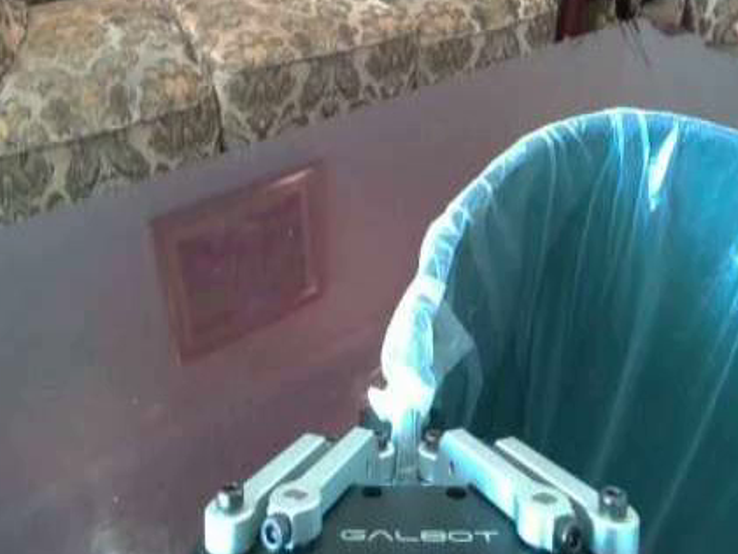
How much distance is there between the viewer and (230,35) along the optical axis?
138.6 cm

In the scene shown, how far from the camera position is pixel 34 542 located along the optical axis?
0.536 meters

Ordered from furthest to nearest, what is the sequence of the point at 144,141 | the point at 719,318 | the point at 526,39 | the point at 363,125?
1. the point at 526,39
2. the point at 144,141
3. the point at 363,125
4. the point at 719,318

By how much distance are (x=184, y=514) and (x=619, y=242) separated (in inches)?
17.39

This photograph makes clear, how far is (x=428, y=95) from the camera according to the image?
3.802 feet

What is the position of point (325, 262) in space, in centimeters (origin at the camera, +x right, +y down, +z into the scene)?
(-6.3, -1.7, 81.1)

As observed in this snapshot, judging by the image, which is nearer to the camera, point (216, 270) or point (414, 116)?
point (216, 270)

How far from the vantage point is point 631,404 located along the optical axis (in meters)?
0.317

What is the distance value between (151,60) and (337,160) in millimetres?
597

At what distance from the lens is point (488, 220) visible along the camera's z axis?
275 mm

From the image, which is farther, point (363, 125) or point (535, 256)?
point (363, 125)

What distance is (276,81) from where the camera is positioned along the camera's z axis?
1.353 meters

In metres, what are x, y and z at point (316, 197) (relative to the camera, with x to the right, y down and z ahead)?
(-0.085, -0.098, 0.918)

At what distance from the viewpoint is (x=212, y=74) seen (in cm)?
131.7

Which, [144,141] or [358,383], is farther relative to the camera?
[144,141]

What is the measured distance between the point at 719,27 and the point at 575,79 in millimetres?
765

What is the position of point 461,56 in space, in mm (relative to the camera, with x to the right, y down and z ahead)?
(262, -468, 1585)

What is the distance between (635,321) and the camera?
12.09 inches

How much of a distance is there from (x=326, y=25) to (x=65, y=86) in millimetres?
613

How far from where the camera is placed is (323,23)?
1431 millimetres

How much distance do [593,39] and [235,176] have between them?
926 mm

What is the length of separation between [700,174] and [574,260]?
6.9 centimetres

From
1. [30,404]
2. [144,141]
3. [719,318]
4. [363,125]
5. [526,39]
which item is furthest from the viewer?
[526,39]
